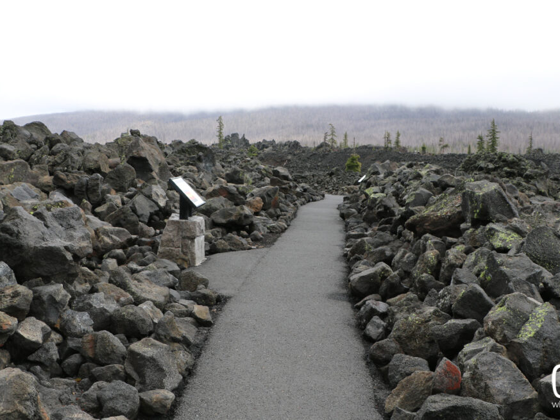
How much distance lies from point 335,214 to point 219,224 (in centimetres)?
1004

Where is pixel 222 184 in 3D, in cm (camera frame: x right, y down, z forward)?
(-237, -107, 1936)

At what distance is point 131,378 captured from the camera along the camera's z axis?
17.4ft

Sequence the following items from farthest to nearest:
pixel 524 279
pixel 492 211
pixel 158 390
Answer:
pixel 492 211 > pixel 524 279 > pixel 158 390

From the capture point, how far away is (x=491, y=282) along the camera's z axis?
626cm

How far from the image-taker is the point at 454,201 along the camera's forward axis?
34.8 ft

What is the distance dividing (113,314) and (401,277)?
5.13m

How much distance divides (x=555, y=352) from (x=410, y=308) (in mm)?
2472

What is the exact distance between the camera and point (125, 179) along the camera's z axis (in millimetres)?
14800

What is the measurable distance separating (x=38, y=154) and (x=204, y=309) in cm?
1113

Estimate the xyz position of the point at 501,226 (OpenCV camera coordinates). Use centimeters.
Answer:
(396, 30, 822)

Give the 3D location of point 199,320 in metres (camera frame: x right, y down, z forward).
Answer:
(-1.28, 1.74, 7.36)

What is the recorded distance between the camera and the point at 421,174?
1808cm

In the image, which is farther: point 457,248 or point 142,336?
point 457,248

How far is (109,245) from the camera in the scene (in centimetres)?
961

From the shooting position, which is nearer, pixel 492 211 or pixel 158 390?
pixel 158 390

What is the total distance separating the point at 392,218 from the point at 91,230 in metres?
9.16

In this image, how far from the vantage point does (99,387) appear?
4.91m

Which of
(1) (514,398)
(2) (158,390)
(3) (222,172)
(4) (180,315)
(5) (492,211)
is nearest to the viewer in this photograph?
(1) (514,398)

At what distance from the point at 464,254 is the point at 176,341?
4.93 m

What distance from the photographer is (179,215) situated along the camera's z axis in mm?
10981

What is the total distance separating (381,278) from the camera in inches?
347

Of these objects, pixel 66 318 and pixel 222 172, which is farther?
pixel 222 172
